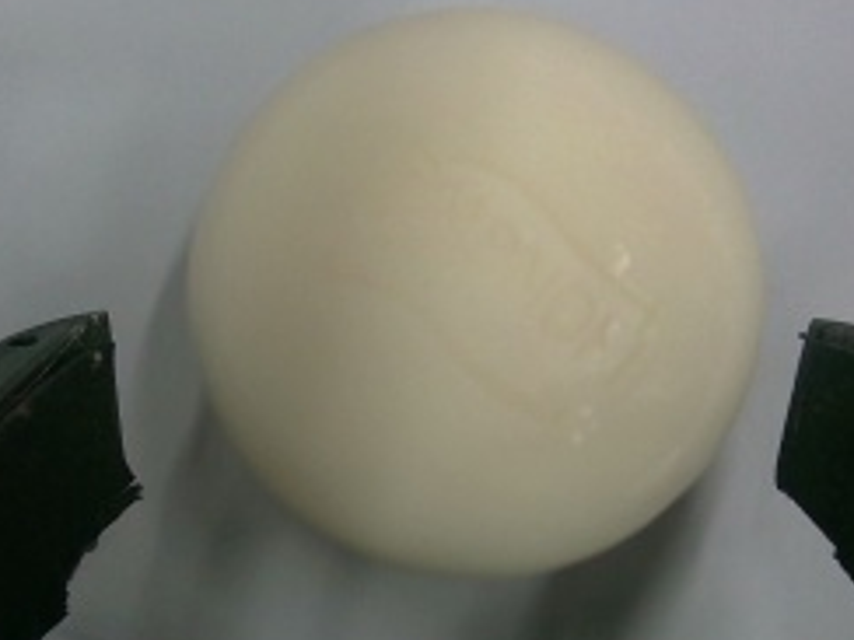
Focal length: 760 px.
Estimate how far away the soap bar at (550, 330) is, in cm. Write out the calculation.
True size ≈ 6.1 cm
Endpoints: (226, 169), (730, 420)
Size in the image = √((730 - 226)² + (420 - 169)²) = 563 px
Depth = focal length · true size / size in the image = 760 · 6.1 / 563 = 8.2 cm
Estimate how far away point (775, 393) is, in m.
0.117
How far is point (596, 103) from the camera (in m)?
0.082
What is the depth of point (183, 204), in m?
0.120
